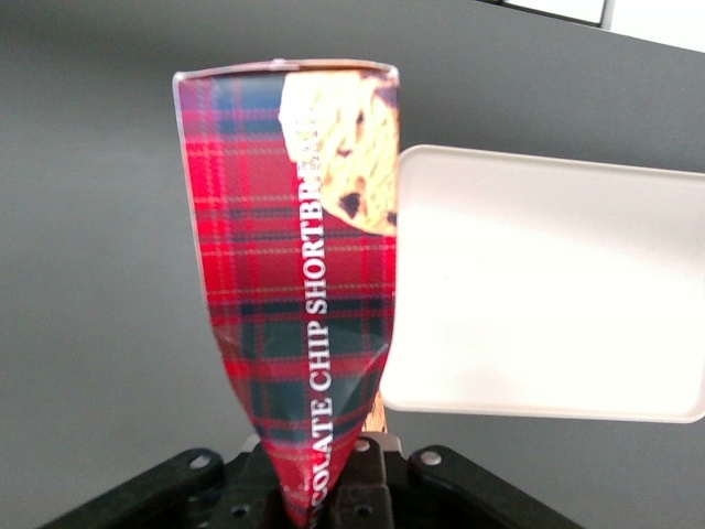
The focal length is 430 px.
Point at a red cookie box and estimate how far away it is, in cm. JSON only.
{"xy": [303, 287], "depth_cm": 8.5}
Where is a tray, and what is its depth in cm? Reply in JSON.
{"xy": [550, 287], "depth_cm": 44.8}
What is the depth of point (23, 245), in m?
0.401
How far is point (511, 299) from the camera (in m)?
0.444
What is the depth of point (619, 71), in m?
0.439
